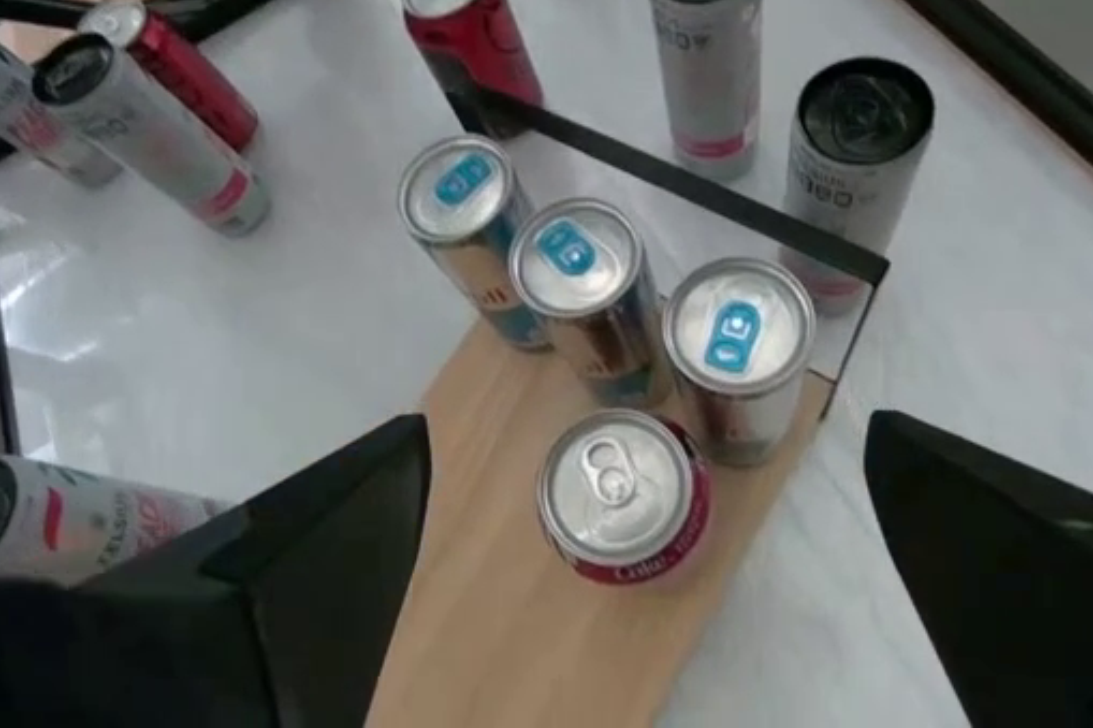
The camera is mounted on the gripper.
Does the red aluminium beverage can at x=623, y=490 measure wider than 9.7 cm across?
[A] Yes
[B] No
[B]
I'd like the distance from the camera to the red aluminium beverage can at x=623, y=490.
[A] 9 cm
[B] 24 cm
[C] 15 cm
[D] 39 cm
[B]
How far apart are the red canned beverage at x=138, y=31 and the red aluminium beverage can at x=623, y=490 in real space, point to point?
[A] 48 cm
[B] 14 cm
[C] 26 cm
[A]
